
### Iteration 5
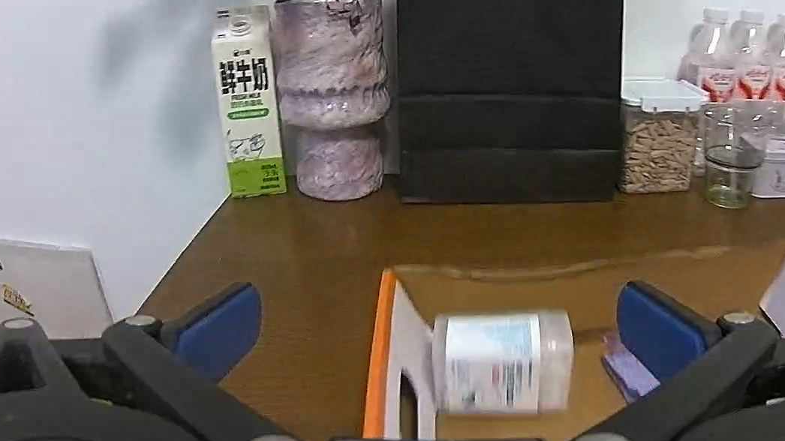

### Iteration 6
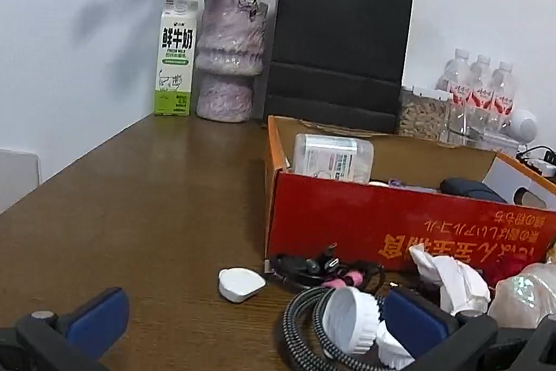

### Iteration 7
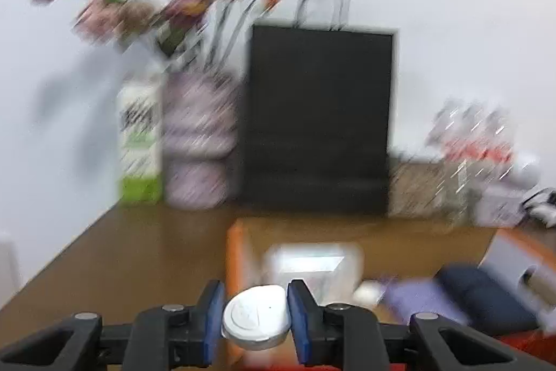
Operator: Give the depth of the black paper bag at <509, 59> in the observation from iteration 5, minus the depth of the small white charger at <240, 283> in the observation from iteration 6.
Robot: 35.9 cm
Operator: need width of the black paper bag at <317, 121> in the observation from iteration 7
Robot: Approximately 25.0 cm
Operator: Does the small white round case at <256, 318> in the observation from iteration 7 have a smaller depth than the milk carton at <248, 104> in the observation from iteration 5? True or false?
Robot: True
